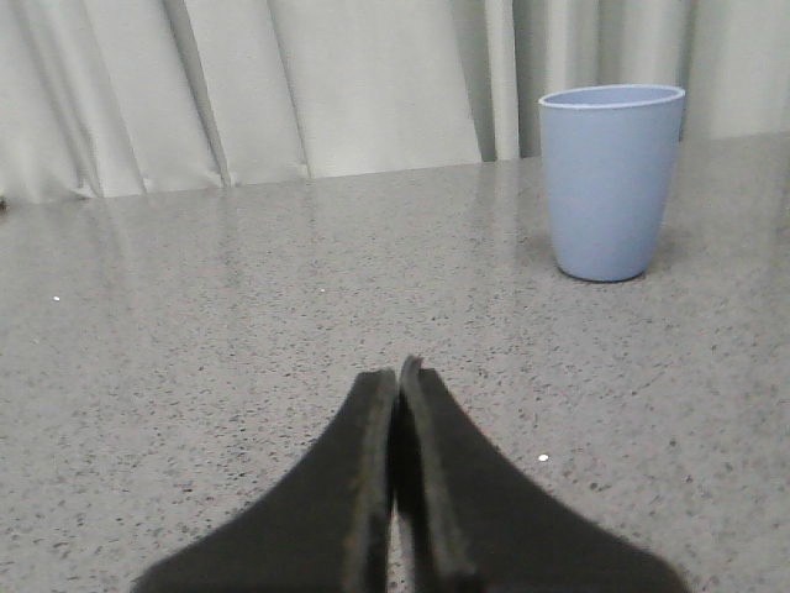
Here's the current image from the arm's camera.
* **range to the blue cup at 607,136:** 32.0cm
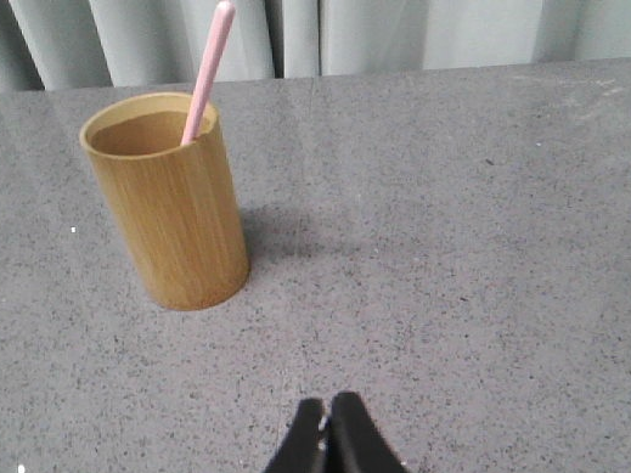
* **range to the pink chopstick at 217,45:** 29.1cm
